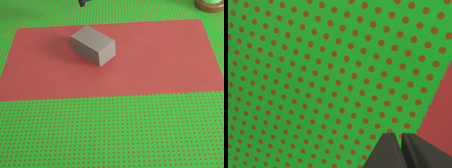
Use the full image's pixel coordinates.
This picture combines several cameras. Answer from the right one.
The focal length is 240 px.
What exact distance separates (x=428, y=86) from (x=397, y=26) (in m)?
0.042

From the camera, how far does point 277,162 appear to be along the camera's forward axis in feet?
0.655

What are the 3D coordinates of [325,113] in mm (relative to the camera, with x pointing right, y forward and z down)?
(-11, 176, 21)

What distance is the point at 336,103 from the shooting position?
0.171 metres

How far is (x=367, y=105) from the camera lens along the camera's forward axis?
0.165m

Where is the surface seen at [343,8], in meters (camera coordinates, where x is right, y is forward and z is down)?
(0.002, 0.154, -0.048)

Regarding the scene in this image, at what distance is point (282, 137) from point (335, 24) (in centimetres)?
9.6

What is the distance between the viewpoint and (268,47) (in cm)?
17.7

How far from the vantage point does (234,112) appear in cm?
20.0

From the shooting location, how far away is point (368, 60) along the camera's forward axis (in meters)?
0.157

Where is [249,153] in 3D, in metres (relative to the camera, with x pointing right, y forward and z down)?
(-0.074, 0.206, 0.057)

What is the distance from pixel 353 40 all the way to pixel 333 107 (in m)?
0.049

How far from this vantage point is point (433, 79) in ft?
0.484

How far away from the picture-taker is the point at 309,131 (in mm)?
184

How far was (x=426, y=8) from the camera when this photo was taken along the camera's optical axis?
0.139 meters
